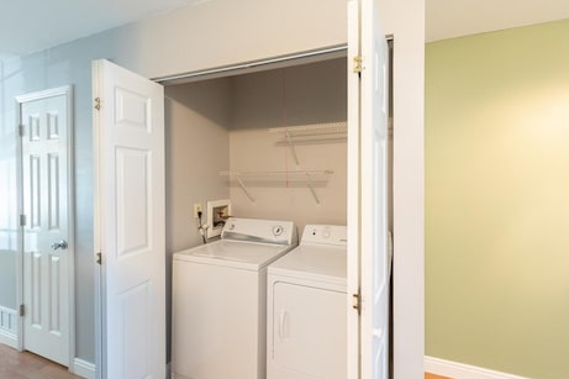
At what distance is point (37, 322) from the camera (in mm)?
2461

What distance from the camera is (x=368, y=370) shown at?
0.78 metres

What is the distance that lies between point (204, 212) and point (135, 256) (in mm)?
763

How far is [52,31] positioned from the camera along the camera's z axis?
204 cm

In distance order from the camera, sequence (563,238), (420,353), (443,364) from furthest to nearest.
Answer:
(443,364) → (563,238) → (420,353)

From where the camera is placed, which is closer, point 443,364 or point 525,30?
point 525,30

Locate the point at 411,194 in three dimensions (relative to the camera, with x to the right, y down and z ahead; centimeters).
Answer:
(53, 2, 112)

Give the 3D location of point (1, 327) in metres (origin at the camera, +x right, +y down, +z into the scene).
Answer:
(-2.45, 1.20, 2.70)

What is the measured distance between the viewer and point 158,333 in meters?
1.87

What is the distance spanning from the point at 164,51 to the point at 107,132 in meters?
0.66

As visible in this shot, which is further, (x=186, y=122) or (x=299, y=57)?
(x=186, y=122)

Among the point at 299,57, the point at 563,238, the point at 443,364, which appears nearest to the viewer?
the point at 299,57

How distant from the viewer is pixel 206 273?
1887mm

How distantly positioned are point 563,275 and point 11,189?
419cm

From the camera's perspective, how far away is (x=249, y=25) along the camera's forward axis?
148cm

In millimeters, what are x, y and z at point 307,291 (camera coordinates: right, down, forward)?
(141, 561, 1552)

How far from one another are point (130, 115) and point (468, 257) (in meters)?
2.36

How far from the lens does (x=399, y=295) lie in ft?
3.78

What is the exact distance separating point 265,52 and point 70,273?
210 cm

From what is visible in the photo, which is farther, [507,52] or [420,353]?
[507,52]

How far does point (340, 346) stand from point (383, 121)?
116 cm

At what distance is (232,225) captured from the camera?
96.3 inches

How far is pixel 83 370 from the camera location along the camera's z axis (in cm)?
220
